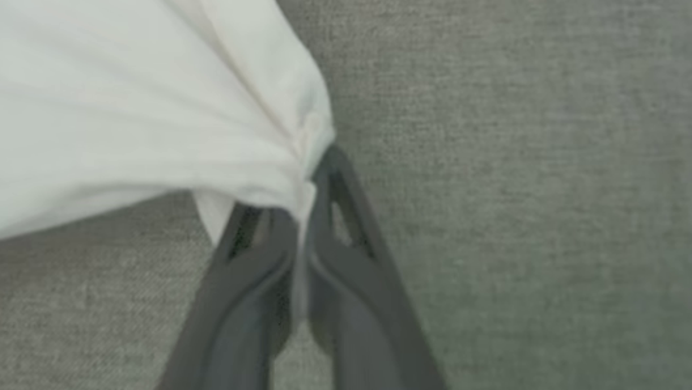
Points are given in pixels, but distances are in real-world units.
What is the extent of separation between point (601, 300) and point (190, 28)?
100mm

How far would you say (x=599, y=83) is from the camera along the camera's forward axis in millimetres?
137

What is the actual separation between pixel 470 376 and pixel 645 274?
1.53 inches

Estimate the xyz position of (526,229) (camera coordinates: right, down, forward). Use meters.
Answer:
(0.036, 0.007, 0.132)

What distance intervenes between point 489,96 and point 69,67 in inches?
3.68

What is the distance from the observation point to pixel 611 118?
0.444 feet

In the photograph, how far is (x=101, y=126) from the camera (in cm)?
13.0

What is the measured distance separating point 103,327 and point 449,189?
0.261 ft

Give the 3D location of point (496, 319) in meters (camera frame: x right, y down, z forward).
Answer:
(0.029, 0.024, 0.130)

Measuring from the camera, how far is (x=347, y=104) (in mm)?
141

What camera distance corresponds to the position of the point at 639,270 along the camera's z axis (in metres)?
0.129

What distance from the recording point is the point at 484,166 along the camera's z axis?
136mm

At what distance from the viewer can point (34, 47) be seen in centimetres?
13.9

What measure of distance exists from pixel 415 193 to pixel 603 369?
0.048m

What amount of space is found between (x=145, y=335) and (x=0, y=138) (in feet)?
0.178

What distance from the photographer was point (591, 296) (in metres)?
0.129

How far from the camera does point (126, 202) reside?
0.433 feet

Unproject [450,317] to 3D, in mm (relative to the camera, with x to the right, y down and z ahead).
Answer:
(20, 24, 131)
